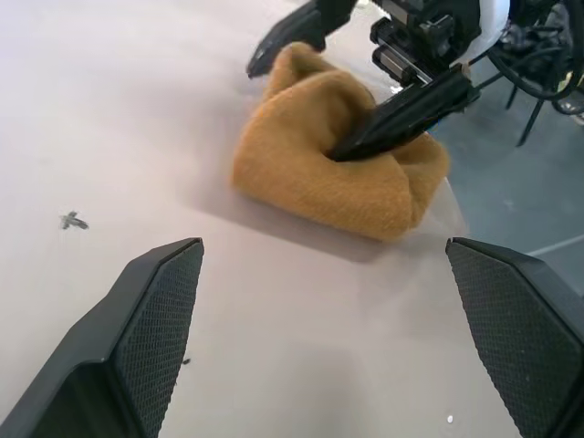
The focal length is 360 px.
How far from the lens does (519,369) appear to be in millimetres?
71

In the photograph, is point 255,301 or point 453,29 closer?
point 255,301

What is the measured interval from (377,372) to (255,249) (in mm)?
61

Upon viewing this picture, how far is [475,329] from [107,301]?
0.273 feet

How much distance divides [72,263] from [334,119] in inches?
4.64

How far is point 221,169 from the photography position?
0.157 metres

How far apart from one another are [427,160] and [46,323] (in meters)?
0.175

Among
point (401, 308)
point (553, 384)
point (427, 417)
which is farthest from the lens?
point (401, 308)

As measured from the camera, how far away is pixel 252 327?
11.7 cm

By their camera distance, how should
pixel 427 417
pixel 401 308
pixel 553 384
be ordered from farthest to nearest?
pixel 401 308, pixel 427 417, pixel 553 384

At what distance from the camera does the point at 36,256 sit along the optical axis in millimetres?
109

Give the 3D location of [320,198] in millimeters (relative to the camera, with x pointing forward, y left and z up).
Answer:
(146, -11, 9)

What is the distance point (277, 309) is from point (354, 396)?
3.7cm

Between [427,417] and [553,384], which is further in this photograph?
[427,417]

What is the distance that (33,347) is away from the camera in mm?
93

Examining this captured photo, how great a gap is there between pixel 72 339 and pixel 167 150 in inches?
4.32

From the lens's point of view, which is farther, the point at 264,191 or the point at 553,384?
the point at 264,191

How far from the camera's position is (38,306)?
0.100 metres

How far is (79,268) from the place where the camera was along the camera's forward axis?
11.1 cm

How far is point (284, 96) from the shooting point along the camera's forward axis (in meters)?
0.149

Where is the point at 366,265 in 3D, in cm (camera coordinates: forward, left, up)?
(15.0, -3.0, -1.8)

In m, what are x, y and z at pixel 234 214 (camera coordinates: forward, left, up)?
(0.144, 0.023, 0.003)

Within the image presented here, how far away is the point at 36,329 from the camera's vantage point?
0.095 meters
